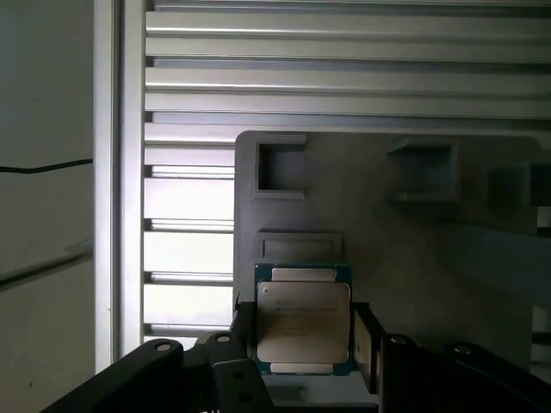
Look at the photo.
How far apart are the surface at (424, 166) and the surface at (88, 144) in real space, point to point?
approx 1.11 m
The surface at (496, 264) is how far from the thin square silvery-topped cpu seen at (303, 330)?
It comes to 0.10 m.
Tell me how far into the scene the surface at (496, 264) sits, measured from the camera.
I'd estimate 0.17 m.
